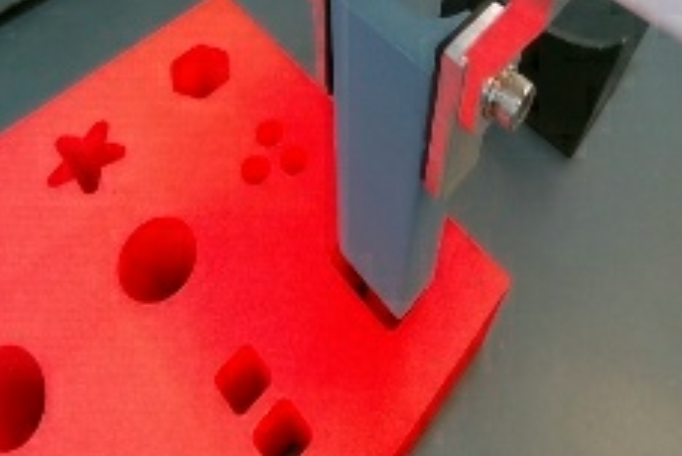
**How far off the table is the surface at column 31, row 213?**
1.9 inches

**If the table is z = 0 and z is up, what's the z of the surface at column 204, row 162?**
2.0 inches

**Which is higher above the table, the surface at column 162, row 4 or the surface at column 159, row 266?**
the surface at column 159, row 266

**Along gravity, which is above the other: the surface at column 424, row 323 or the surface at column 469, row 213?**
the surface at column 424, row 323

